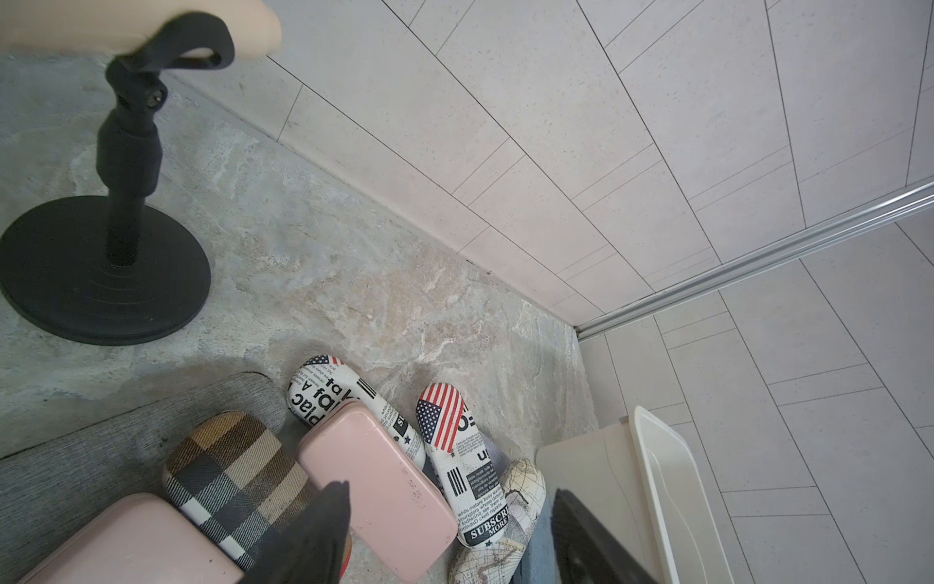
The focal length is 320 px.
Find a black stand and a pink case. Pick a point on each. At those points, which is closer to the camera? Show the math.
Black stand: pixel (105, 270), depth ≈ 23.3 cm
Pink case: pixel (404, 520), depth ≈ 29.2 cm
Depths: 23.3 < 29.2
Answer: black stand
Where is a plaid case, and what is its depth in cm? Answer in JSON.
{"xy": [235, 481], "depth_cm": 20.7}
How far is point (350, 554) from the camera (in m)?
0.28
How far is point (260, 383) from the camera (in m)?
0.27
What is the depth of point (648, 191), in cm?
51.7
